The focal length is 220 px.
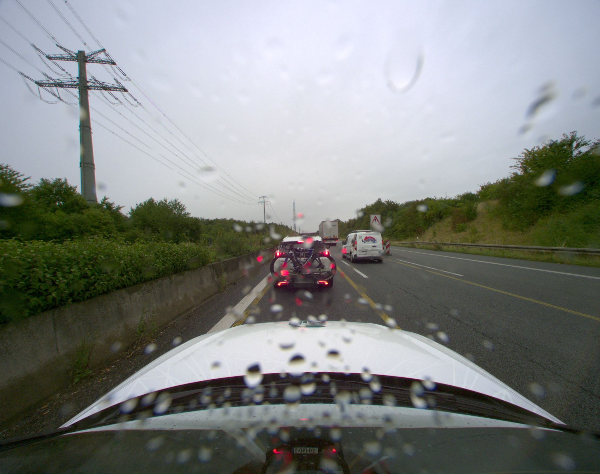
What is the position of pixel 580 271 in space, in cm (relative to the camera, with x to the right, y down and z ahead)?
(1064, 136, 865)

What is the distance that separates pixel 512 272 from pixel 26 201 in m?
33.3

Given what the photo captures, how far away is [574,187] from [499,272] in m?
17.7

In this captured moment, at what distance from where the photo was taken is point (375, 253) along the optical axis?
39.7 ft

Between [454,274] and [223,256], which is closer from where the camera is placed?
[223,256]

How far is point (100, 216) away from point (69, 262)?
31.8m

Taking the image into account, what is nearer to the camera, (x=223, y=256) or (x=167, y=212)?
(x=223, y=256)

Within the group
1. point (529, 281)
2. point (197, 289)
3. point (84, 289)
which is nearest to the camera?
point (84, 289)

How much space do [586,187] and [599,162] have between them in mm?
2440

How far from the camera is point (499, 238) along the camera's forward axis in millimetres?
20149

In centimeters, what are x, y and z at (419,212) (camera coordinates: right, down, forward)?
(1994, -402, 3874)

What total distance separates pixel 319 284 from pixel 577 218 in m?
19.0

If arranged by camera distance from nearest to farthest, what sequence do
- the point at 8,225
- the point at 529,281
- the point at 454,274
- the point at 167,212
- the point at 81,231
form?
the point at 529,281 → the point at 454,274 → the point at 8,225 → the point at 81,231 → the point at 167,212

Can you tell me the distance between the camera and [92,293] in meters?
2.79

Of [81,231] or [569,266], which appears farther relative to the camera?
[81,231]

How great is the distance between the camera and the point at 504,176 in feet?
78.7

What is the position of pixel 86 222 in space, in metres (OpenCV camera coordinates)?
(-23.53, -1.41, 24.30)

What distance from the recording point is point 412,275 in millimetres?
8320

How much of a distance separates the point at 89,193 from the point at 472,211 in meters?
102

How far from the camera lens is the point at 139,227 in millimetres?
34876

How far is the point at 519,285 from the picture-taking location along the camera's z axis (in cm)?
655

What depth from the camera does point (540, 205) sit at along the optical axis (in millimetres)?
19948

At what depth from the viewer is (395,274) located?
8674 mm
